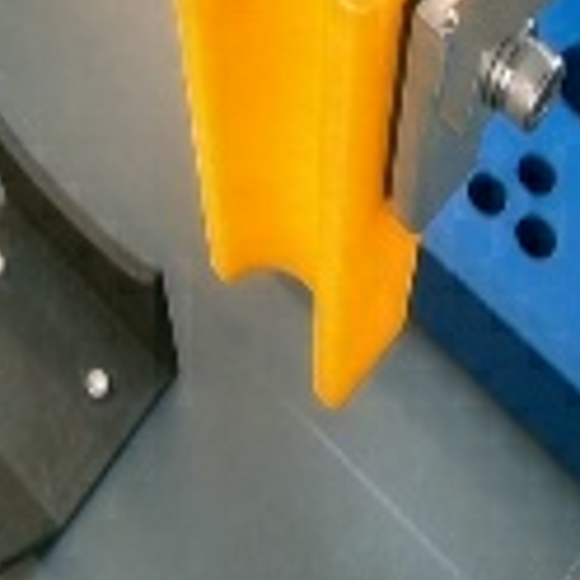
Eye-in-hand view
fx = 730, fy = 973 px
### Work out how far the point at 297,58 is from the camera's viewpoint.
14.4 centimetres

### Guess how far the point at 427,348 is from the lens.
36.6 centimetres

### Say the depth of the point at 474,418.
35.4 centimetres

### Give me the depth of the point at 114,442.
33.9 centimetres

